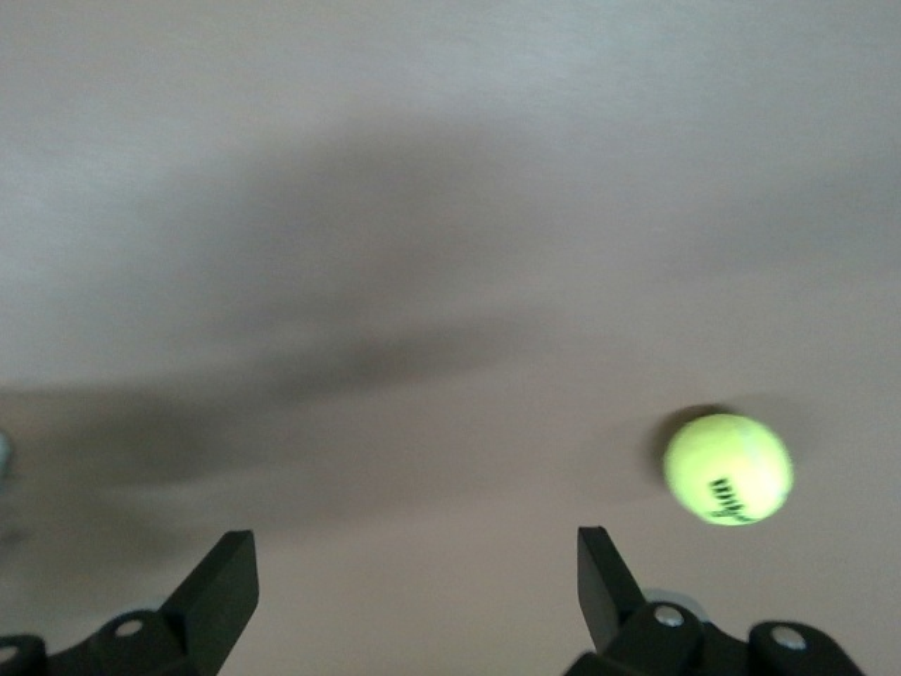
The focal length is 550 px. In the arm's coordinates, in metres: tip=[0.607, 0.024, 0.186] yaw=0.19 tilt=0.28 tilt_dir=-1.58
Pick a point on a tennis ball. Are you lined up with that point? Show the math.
Tennis ball: pixel (727, 464)
Spot straight below the gripper: (450, 321)
Offset right in the image ≈ 0.162 m
Offset up in the image ≈ -0.070 m
Image right, in the arm's axes = (cos(yaw), sin(yaw)) = (cos(0.19), sin(0.19)) = (0.982, 0.189)
Image up, in the arm's axes = (-sin(yaw), cos(yaw)) = (-0.189, 0.982)
Move = offset right × image right + offset up × image up = 0.162 × (0.982, 0.189) + (-0.070) × (-0.189, 0.982) = (0.172, -0.038) m
Goal = tip + move = (0.607, 0.024) + (0.172, -0.038) = (0.779, -0.014) m
Distance to move = √(0.172² + (-0.038)²) = 0.176 m
Lined up (within 0.02 m)? 0.176 ≥ 0.02, so no
